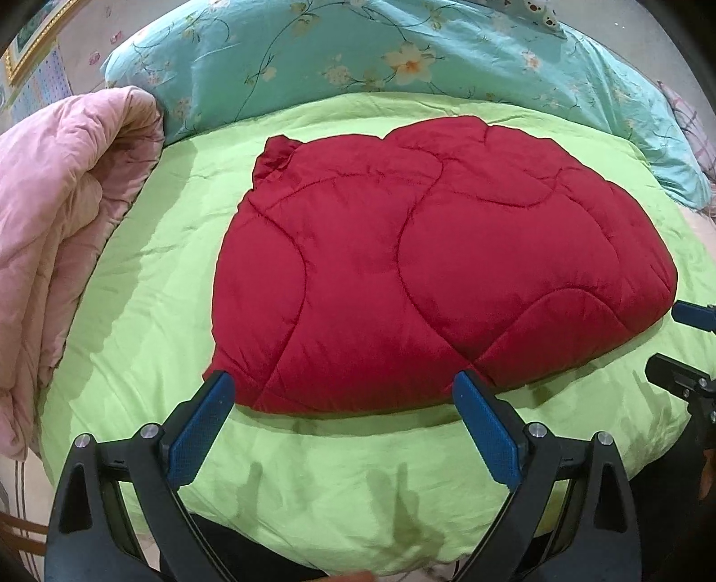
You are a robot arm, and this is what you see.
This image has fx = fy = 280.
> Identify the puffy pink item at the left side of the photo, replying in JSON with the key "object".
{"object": "comforter"}
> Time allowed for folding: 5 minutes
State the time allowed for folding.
5 minutes
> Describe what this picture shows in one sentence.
A folded red quilted item lies on a light green sheet, with dark gripper jaws in front of it, pink bedding to the left and teal floral fabric behind.
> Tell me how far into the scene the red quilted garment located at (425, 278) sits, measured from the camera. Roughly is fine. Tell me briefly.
17 cm or so.
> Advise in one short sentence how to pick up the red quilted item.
Pinch a thick folded edge firmly and lift slowly so it stays folded.
